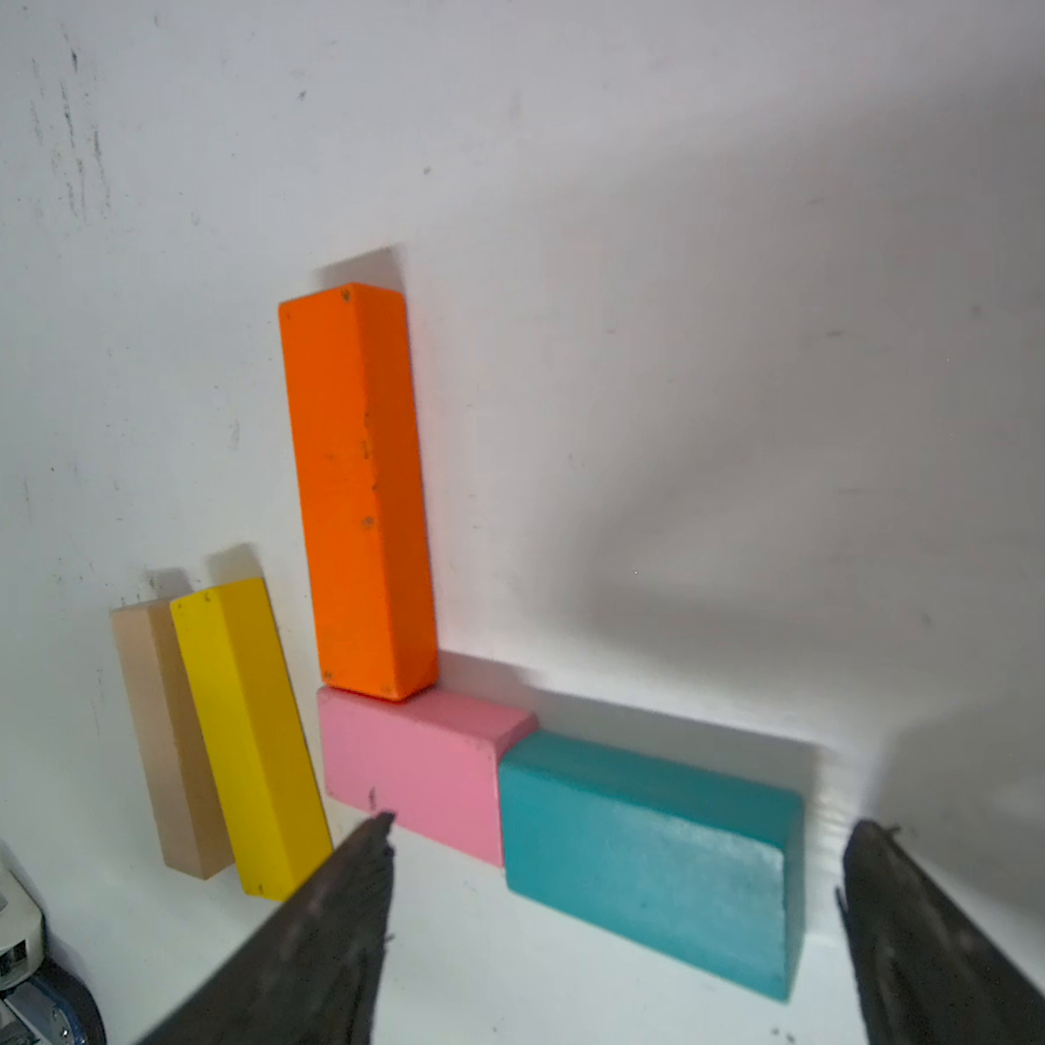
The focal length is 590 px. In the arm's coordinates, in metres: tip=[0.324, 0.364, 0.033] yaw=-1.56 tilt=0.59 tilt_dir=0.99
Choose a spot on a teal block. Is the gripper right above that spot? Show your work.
Teal block: pixel (647, 850)
Where the gripper would land: (655, 825)
Error right in the image ≈ -0.001 m
Error up in the image ≈ -0.006 m
Image right, in the arm's axes = (cos(yaw), sin(yaw)) = (cos(-1.56), sin(-1.56)) = (0.011, -1.000)
Image up, in the arm's axes = (-sin(yaw), cos(yaw)) = (1.000, 0.011)
Move = error right · image right + error up · image up = -0.001 · (0.011, -1.000) + (-0.006) · (1.000, 0.011) = (-0.006, 0.001) m
New position = tip + move = (0.324, 0.364) + (-0.006, 0.001) = (0.318, 0.365) m
Distance to move = √((-0.006)² + 0.001²) = 0.006 m
Lined up (within 0.02 m)? 0.006 < 0.02, so yes
